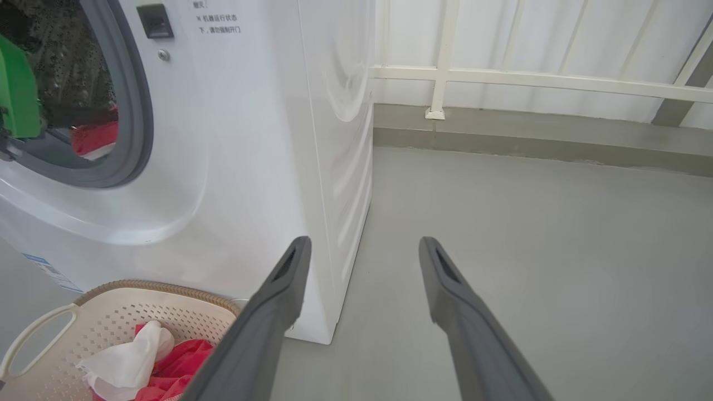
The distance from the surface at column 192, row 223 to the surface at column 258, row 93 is 189mm.
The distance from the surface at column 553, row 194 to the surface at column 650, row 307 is 407mm.
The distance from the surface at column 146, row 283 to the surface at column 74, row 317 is 118mm.
